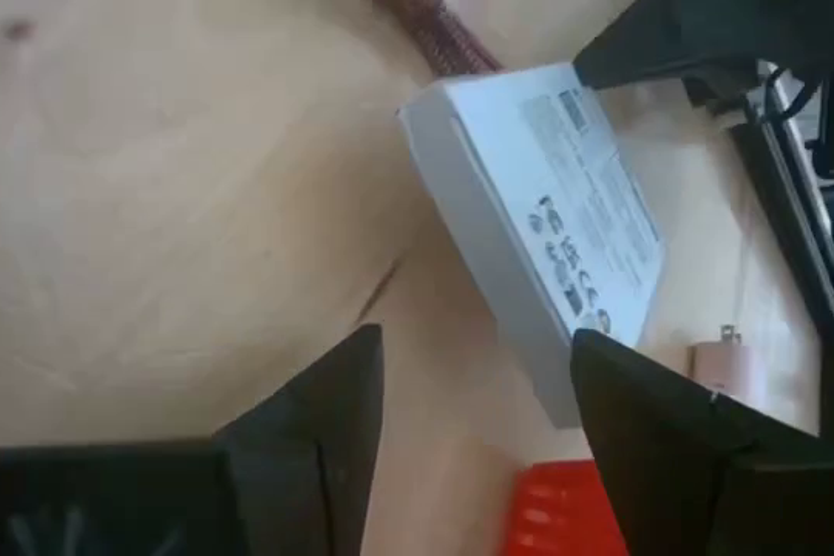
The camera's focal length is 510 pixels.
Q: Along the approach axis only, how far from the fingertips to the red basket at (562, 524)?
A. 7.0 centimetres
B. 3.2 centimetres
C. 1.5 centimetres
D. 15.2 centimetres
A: C
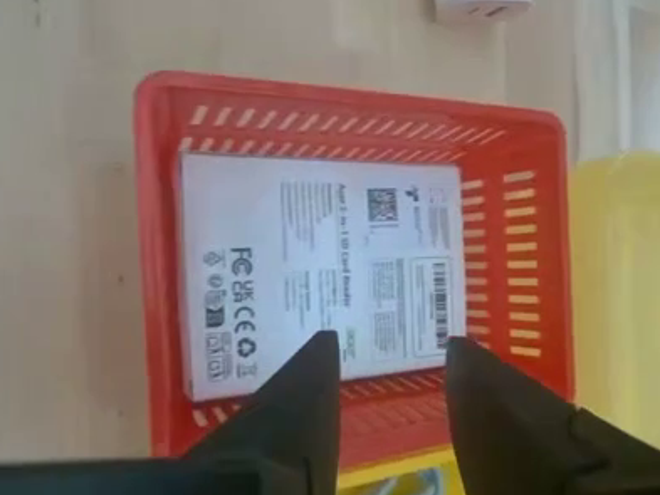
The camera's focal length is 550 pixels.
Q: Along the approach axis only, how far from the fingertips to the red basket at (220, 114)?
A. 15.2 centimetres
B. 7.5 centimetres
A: B
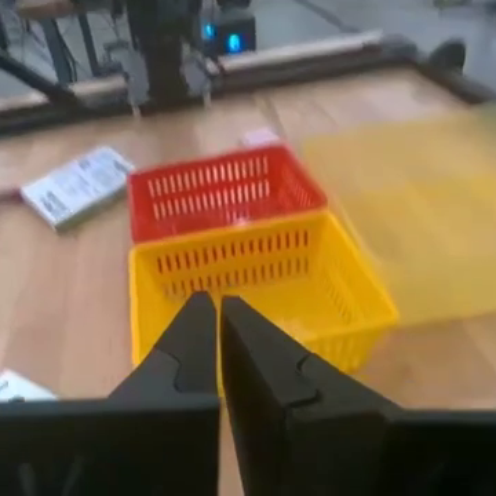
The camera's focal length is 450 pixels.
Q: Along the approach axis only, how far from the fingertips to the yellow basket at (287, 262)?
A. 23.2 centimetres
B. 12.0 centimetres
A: A
